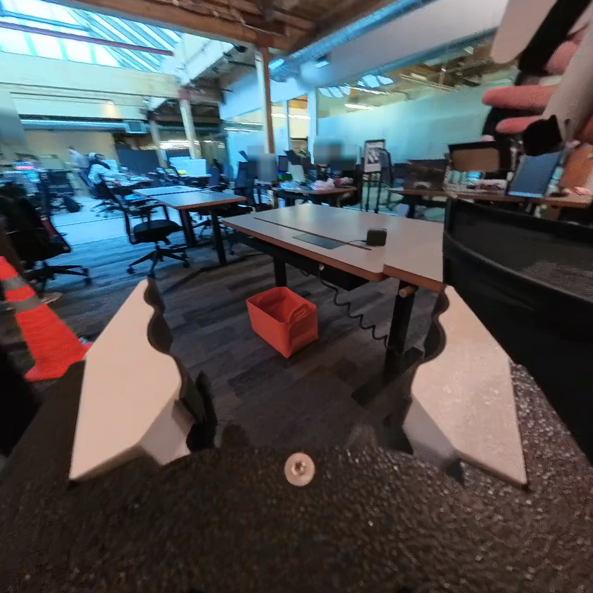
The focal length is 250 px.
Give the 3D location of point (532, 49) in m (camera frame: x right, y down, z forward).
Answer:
(0.199, -0.208, 0.210)

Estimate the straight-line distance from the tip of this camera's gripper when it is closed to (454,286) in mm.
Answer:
503

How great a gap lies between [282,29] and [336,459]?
679.1 cm

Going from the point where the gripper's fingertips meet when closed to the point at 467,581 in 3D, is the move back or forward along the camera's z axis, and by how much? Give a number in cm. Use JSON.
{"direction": "back", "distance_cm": 11.5}

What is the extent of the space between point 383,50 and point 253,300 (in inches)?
202.34

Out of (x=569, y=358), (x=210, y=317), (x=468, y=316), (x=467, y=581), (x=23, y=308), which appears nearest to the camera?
(x=467, y=581)

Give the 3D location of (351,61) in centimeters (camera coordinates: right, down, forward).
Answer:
(103.4, -439.8, 466.4)

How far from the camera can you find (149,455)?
0.058 metres

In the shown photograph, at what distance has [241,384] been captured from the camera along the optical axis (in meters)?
1.380

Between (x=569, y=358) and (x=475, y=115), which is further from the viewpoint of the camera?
(x=475, y=115)

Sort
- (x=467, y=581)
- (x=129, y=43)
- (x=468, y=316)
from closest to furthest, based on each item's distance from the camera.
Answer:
1. (x=467, y=581)
2. (x=468, y=316)
3. (x=129, y=43)

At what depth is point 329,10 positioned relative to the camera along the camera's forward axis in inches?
181.25

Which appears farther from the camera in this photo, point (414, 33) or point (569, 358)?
point (414, 33)

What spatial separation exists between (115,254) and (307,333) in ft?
10.929

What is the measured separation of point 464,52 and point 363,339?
477.6 cm

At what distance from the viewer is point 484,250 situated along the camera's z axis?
1.443 feet

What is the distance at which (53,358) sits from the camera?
4.830 ft

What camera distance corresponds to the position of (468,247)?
18.51 inches

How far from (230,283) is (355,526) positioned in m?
2.585

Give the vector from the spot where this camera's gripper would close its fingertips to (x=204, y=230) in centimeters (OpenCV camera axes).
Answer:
(-161.6, -114.1, 420.9)

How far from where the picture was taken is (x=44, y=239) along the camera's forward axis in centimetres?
233.6

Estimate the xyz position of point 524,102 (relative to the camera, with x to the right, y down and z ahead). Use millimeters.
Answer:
(204, -173, 222)

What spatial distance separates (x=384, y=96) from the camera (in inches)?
180.63

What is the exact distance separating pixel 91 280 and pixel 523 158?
4.012m

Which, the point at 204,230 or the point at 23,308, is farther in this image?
the point at 204,230

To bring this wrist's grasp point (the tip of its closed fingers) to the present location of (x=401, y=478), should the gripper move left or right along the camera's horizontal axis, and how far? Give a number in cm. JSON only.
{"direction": "right", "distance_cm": 2.0}

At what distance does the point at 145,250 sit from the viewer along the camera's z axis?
356.9 cm
